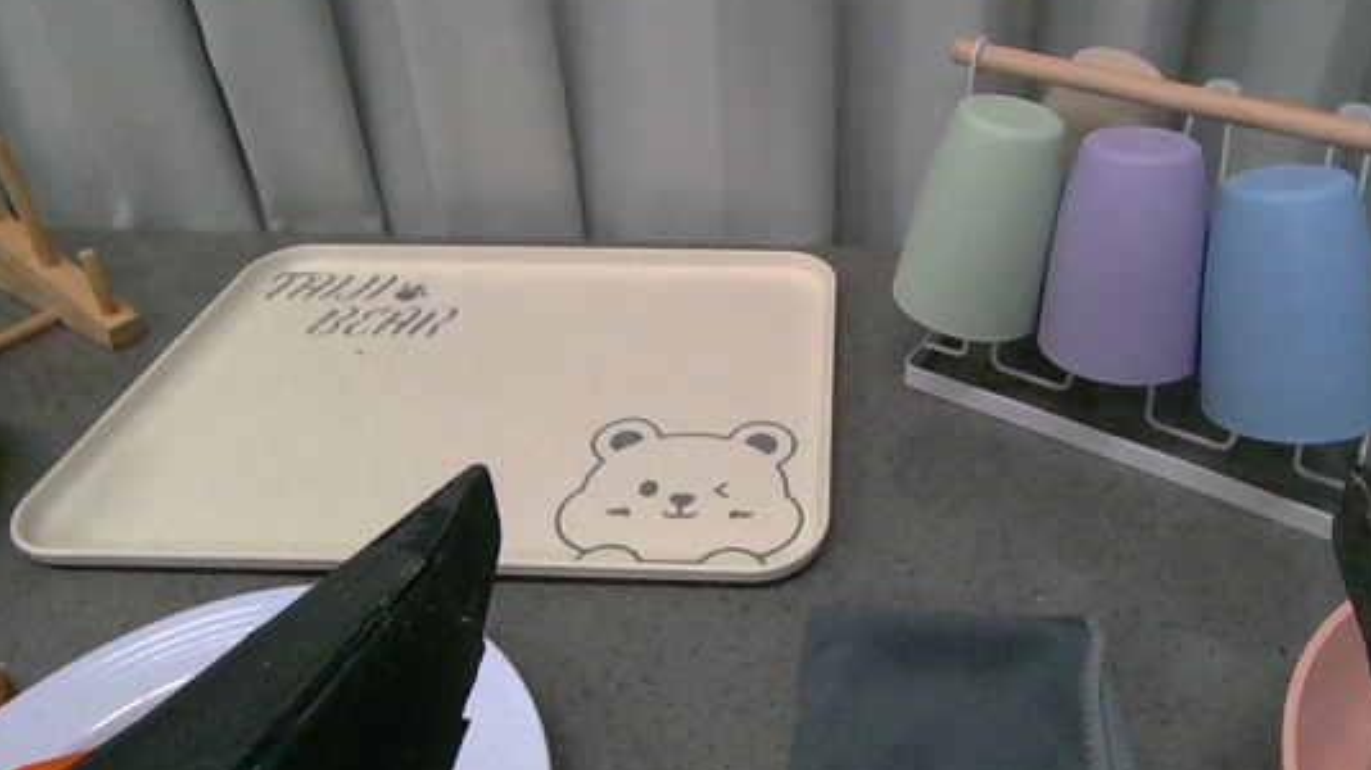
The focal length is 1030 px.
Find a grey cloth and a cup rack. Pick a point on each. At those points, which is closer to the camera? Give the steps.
Grey cloth: at (953, 743), depth ≈ 37.8 cm
Cup rack: at (1231, 101), depth ≈ 48.8 cm
Depths: 37.8 < 48.8
Closer: grey cloth
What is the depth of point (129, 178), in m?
0.710
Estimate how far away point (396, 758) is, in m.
0.081
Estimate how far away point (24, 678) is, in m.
0.421
